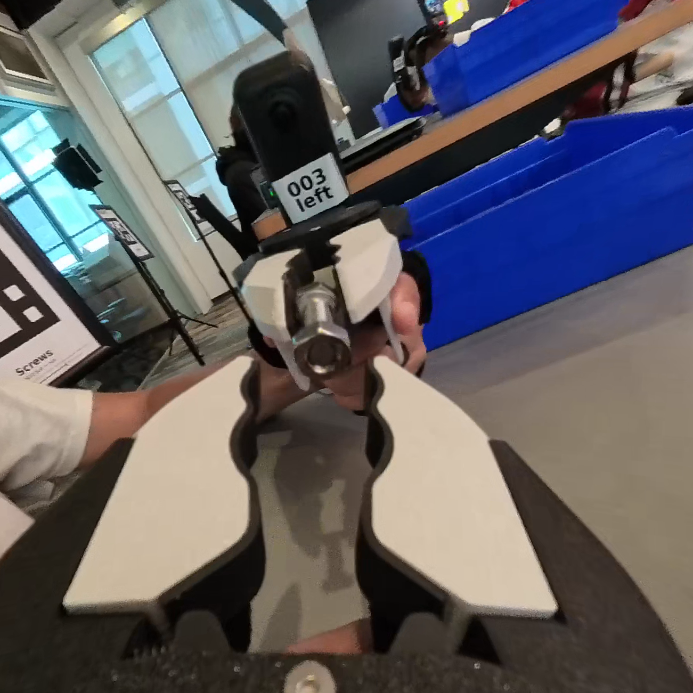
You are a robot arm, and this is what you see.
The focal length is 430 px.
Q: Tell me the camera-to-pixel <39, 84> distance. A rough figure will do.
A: ~3.9m
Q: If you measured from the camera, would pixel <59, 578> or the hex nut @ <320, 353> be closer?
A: pixel <59, 578>
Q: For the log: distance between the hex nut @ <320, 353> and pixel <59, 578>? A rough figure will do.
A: ~0.1m
